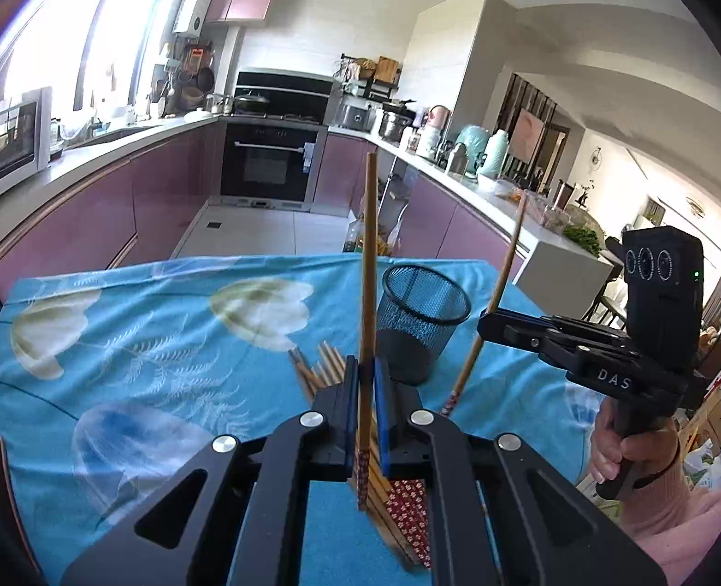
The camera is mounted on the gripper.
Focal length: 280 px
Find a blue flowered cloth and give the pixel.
(x=144, y=344)
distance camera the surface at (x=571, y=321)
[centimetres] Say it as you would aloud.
Seventeen centimetres
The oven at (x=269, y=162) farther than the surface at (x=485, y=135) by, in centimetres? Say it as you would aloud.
Sixty-seven centimetres
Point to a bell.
Not in frame
